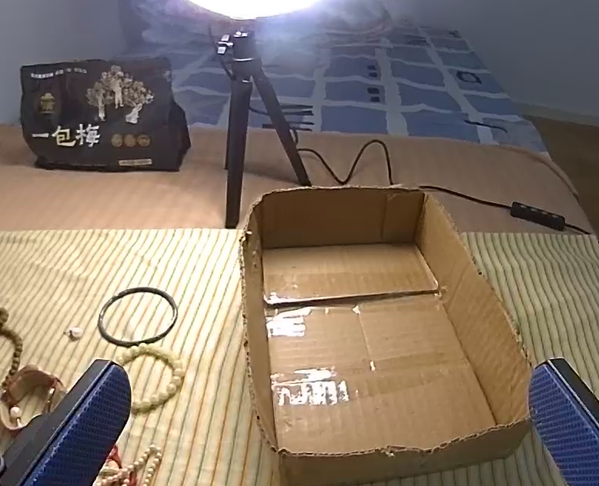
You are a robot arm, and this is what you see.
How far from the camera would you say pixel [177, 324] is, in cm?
38.2 centimeters

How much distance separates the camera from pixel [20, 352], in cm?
34.2 centimeters

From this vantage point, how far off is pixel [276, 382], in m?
0.333 meters

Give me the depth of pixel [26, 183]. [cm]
56.8 centimeters

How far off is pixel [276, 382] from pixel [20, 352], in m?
0.219 meters

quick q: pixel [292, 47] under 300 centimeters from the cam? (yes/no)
yes

